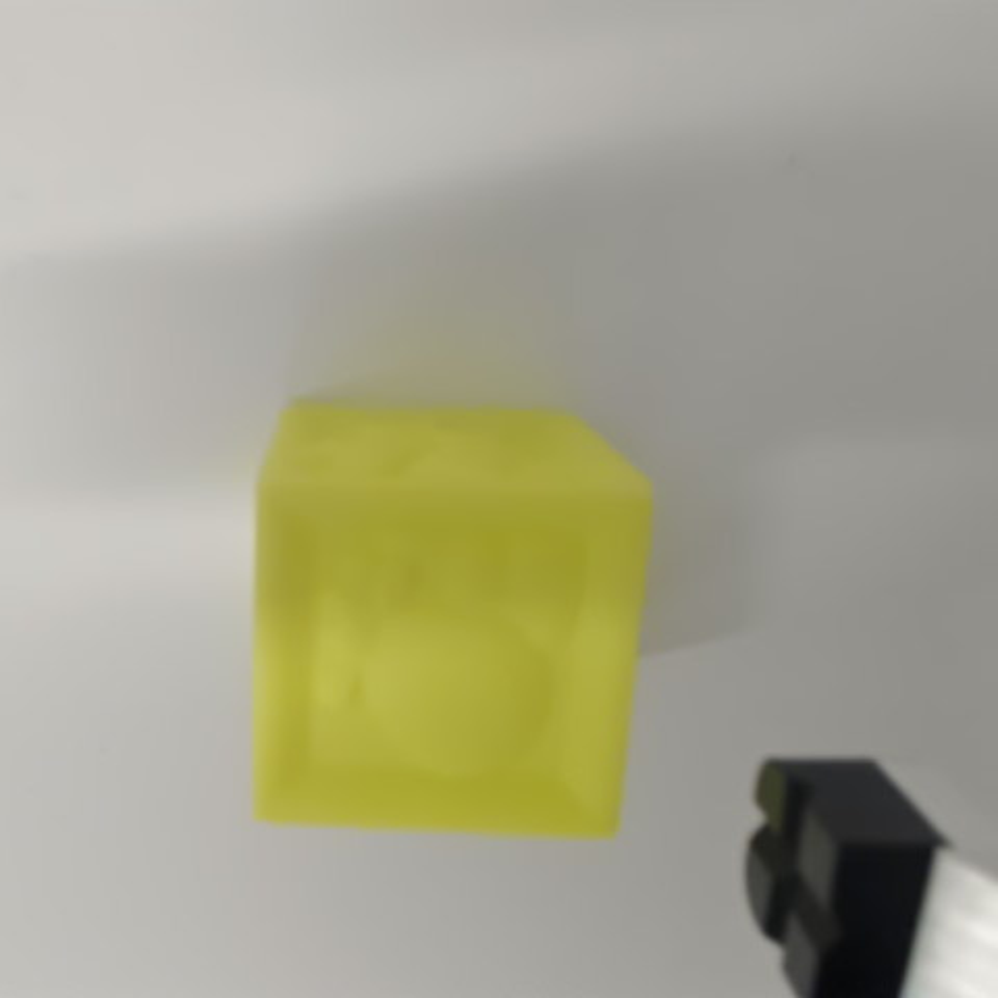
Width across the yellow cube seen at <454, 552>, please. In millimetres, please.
It measures about 53 millimetres.
